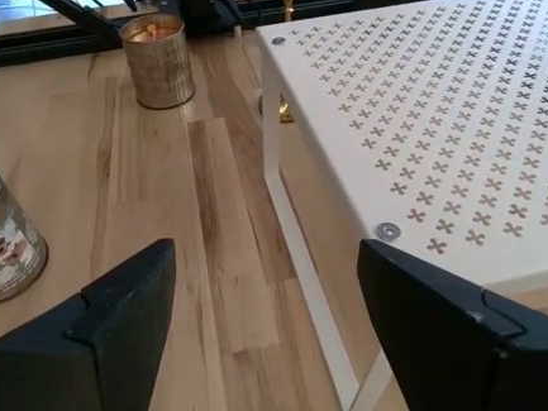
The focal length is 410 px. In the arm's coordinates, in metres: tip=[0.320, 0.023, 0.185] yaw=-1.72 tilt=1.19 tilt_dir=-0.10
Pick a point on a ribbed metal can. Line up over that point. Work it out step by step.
Ribbed metal can: pixel (153, 37)
Going straight down, the gripper lands: below the picture
Gap right in the picture ≈ -0.124 m
Gap up in the picture ≈ 0.415 m
Picture right, in the arm's axes = (cos(yaw), sin(yaw)) = (cos(-1.72), sin(-1.72)) = (-0.149, -0.989)
Picture up, in the arm's axes = (-sin(yaw), cos(yaw)) = (0.989, -0.149)
Move = gap right × picture right + gap up × picture up = -0.124 × (-0.149, -0.989) + 0.415 × (0.989, -0.149) = (0.429, 0.061) m
New position = tip + move = (0.320, 0.023) + (0.429, 0.061) = (0.749, 0.084) m
Length of the move = √(0.429² + 0.061²) = 0.433 m
Lined up to begin with (within 0.02 m)? 0.433 ≥ 0.02, so no
